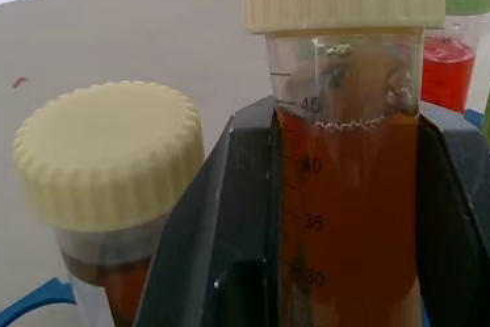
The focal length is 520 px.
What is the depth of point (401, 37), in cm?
8.1
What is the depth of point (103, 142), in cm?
10.3
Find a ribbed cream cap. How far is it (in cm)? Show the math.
Location: (109, 155)
Edge pixels: (21, 177), (201, 135)
Span in the image = sqrt((201 - 21)^2 + (177 - 135)^2) = 185 px
True span: about 3.7 cm
Distance = focal length * true span / span in the image = 520 * 3.7 / 185 = 10.4 cm
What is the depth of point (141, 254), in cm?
10.5
